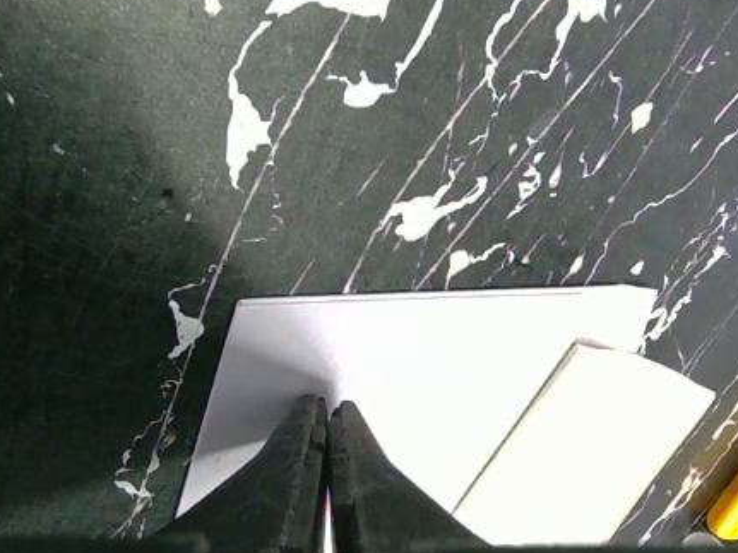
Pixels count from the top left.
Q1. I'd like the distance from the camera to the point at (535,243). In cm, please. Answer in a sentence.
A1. From the lens, the point at (535,243) is about 16.1 cm away.

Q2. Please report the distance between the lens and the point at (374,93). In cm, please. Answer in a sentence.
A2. Judging by eye, the point at (374,93) is 11.5 cm from the camera.

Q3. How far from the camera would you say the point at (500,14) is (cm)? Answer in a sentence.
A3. The range from the camera to the point at (500,14) is 12.1 cm.

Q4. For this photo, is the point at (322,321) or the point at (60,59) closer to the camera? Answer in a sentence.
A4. Looking at the point at (322,321) and the point at (60,59), the camera sits closer to the point at (60,59).

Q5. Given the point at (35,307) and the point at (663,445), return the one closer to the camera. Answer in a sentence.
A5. Between the point at (35,307) and the point at (663,445), the one more in the foreground is the point at (35,307).

